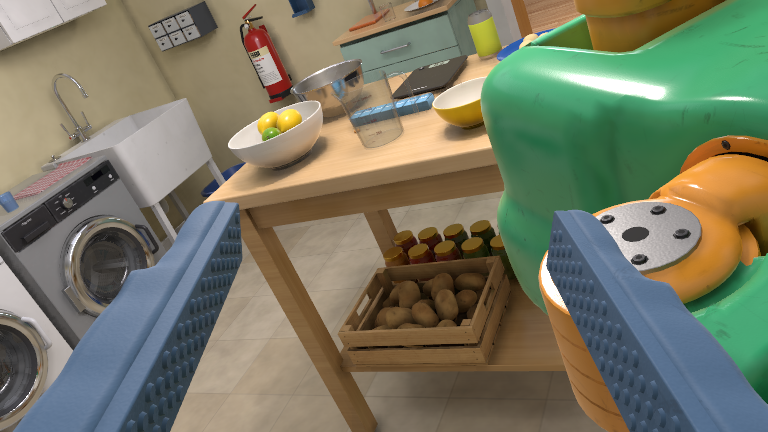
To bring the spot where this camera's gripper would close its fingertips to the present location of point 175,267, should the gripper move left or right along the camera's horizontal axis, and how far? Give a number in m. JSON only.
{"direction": "left", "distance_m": 0.045}

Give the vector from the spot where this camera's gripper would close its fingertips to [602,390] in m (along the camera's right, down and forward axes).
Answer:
(0.075, 0.058, 0.061)

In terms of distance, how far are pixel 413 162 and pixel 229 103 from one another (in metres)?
2.90

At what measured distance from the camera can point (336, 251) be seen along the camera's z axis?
3.11 meters

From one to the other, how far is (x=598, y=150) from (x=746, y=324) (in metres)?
0.16

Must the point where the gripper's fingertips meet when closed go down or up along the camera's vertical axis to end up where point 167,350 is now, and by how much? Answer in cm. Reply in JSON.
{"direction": "down", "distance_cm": 1.8}

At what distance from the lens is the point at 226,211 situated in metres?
0.16

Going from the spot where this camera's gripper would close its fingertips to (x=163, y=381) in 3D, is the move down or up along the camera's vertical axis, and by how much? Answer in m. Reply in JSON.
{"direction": "down", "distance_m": 0.022}

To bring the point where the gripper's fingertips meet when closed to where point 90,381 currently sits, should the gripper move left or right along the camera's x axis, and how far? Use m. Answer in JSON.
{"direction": "left", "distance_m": 0.047}

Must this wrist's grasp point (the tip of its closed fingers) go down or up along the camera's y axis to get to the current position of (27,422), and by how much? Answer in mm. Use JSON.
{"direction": "down", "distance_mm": 24}

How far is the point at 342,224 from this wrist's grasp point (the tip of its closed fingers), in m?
3.19

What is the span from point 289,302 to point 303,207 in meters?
0.33

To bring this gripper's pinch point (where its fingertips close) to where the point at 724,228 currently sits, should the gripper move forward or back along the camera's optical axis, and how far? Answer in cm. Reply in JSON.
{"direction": "forward", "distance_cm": 5.0}

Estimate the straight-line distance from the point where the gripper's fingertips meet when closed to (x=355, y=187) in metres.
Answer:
1.21

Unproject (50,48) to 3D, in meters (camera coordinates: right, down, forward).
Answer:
(-1.771, -0.889, 3.382)

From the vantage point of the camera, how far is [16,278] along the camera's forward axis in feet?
8.17

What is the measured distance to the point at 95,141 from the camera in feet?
11.07

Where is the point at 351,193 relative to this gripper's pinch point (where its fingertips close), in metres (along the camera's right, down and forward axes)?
(-0.077, -0.056, 1.273)

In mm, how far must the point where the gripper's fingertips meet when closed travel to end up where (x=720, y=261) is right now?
113

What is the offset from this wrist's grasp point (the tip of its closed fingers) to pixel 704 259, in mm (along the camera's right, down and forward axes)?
(101, 9, 39)
